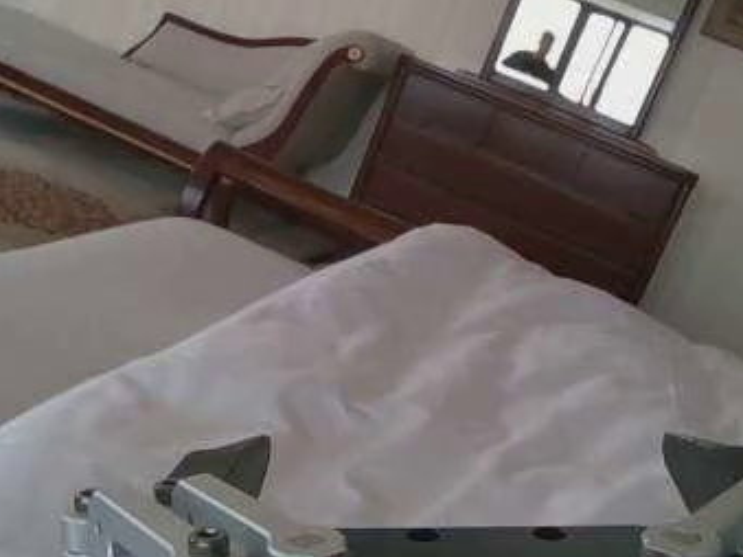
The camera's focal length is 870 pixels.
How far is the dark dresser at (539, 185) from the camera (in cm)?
309.4
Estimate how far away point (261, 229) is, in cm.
338.7
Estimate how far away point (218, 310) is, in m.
1.31
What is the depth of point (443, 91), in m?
3.10
